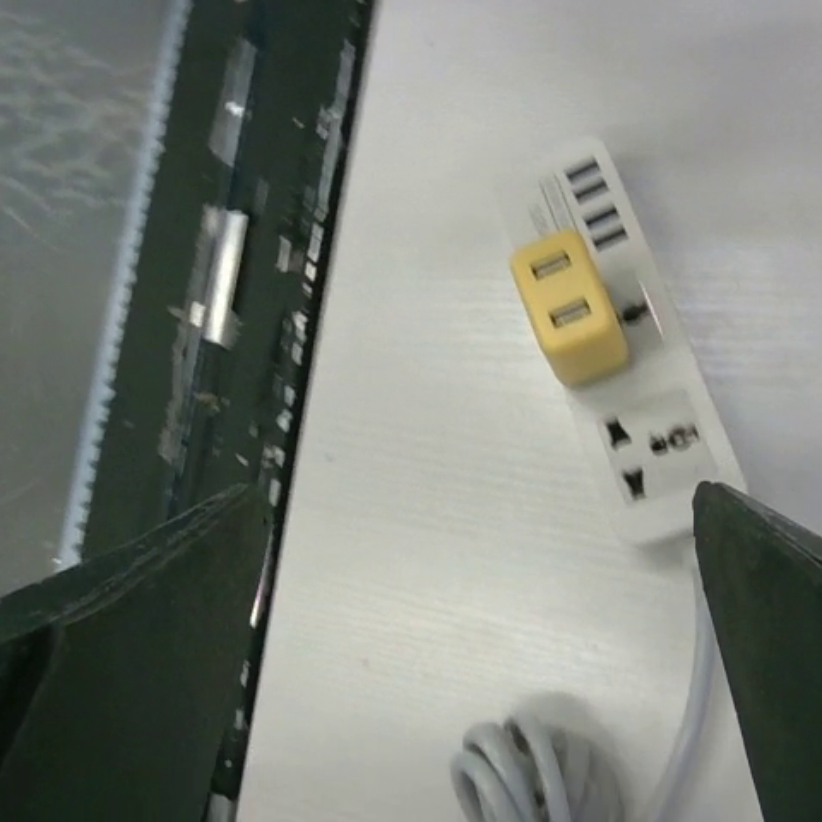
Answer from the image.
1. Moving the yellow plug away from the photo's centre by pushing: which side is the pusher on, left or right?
left
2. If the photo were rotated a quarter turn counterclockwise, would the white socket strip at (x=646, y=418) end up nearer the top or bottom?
top
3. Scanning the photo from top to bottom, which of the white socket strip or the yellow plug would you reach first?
the yellow plug
